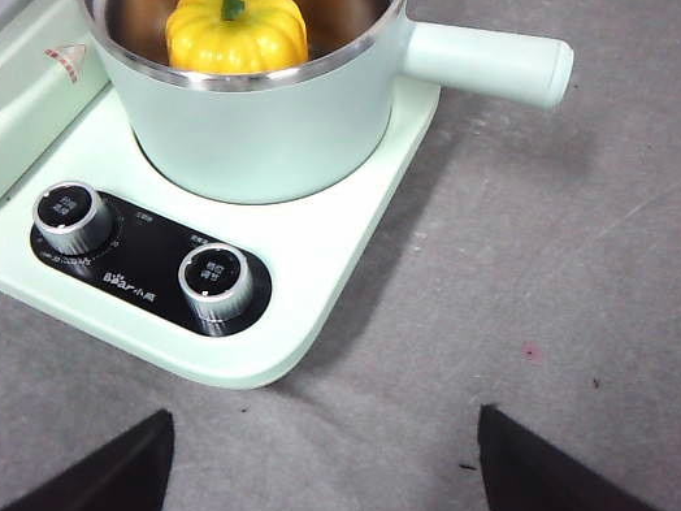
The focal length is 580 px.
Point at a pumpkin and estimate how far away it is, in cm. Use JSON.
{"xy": [238, 29], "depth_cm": 31.2}
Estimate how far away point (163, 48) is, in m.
0.327
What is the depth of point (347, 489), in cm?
29.9
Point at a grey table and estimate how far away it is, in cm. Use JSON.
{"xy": [573, 303], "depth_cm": 34.8}
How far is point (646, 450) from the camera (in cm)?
30.6
